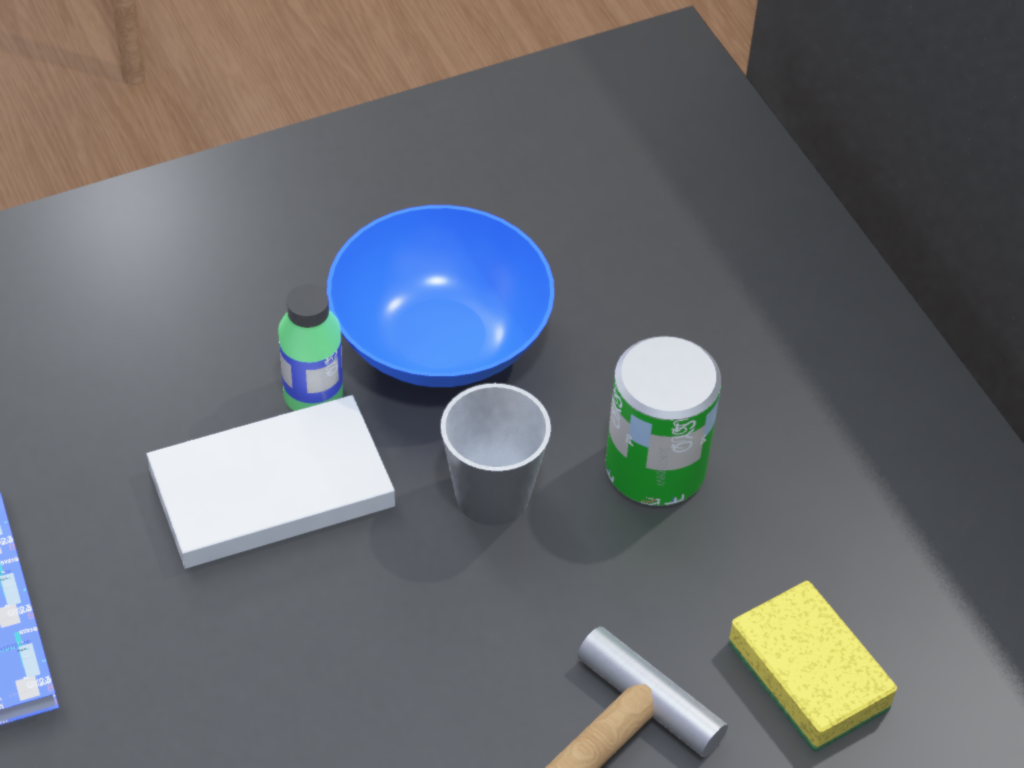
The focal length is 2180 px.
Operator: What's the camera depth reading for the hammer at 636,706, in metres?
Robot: 1.4 m.
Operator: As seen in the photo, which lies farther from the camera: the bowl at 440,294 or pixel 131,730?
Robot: The bowl at 440,294.
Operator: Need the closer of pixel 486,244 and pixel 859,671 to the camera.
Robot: Pixel 859,671.
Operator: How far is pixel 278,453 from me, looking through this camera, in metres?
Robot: 1.6 m.
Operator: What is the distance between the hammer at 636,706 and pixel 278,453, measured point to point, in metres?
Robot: 0.3 m.
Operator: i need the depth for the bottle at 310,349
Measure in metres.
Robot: 1.6 m.
